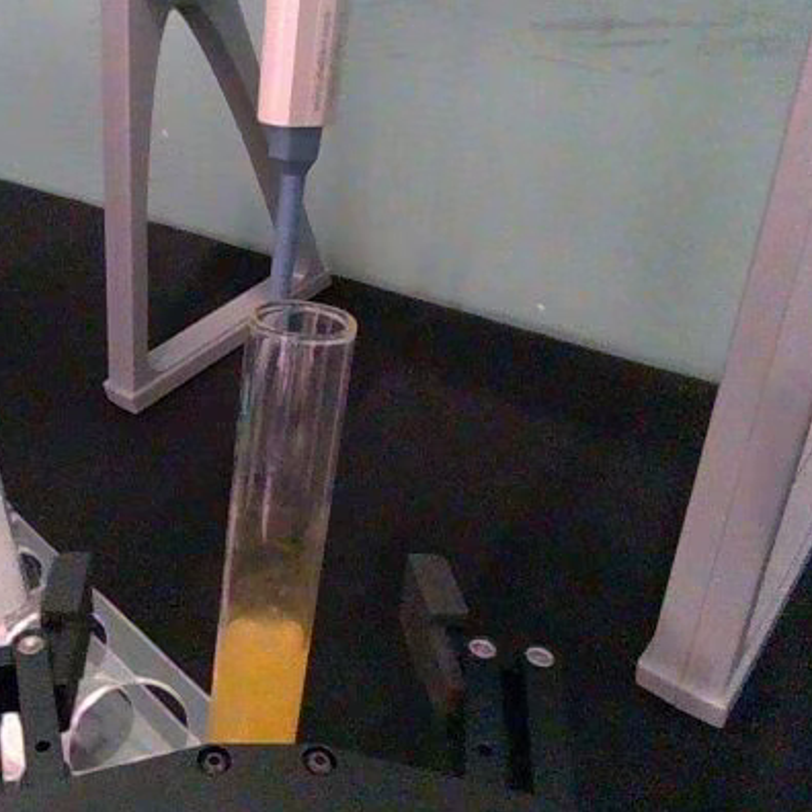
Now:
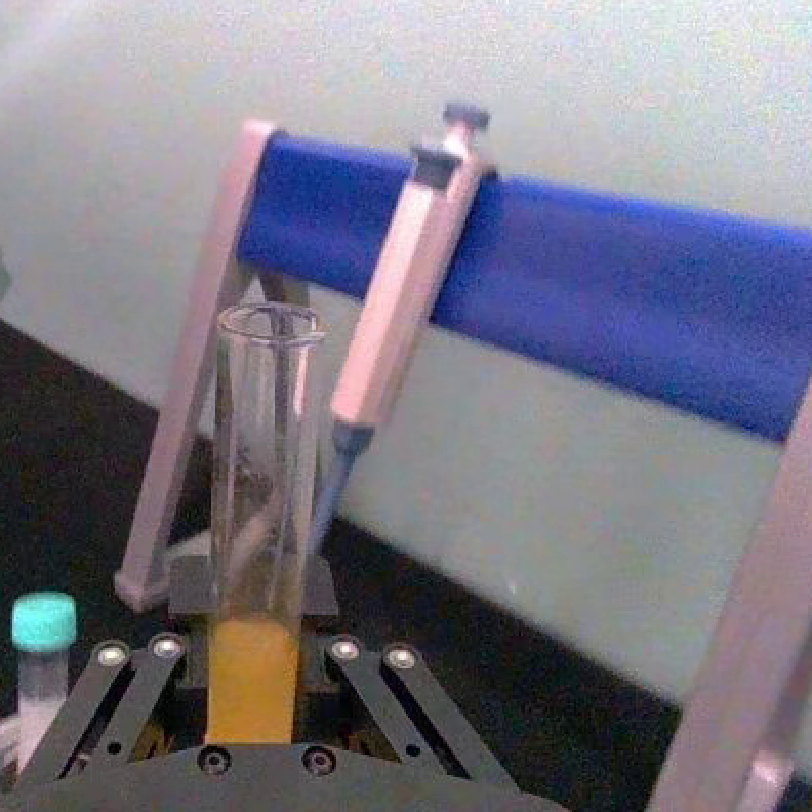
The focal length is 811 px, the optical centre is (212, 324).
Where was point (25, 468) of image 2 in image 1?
[7, 303]
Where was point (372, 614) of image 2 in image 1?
[389, 364]
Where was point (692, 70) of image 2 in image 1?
out of view
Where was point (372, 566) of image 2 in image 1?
[382, 320]
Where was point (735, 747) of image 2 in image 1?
[787, 386]
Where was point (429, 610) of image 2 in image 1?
[449, 349]
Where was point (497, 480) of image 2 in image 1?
[500, 192]
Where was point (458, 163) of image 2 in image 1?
out of view
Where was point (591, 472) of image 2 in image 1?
[604, 151]
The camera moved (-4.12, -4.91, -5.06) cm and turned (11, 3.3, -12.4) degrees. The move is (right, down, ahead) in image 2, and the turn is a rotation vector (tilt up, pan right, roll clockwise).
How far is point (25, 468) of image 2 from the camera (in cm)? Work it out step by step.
Same point in image 1: (7, 303)
Lens distortion: small
With the camera's turn undone = (7, 303) rotated by (-11, -3.3, 12.4) degrees = (-53, 410)
Parallax in x = -53 - 25 = -78 px
Pixels from centre = -53 - 212 = -265 px
Depth = (focal length · move right - pixels from centre · move ahead) / parallax = (811 · (-4.12) - (-265) · (-5.06)) / (-78) = (-3341.32 - 1340.9) / (-78) = -4682.22 / (-78) = 60.0 cm
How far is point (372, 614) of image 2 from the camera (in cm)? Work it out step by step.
Same point in image 1: (389, 364)
Lens distortion: small
With the camera's turn undone = (389, 364) rotated by (-11, -3.3, 12.4) degrees = (316, 554)
Parallax in y = 554 - 614 = -60 px
Pixels from centre = 554 - 324 = 230 px
Depth = (focal length · move down - pixels from centre · move ahead) / parallax = (811 · (-4.91) - 230 · (-5.06)) / (-60) = (-3982.01 - (-1163.8)) / (-60) = -2818.21 / (-60) = 47.0 cm
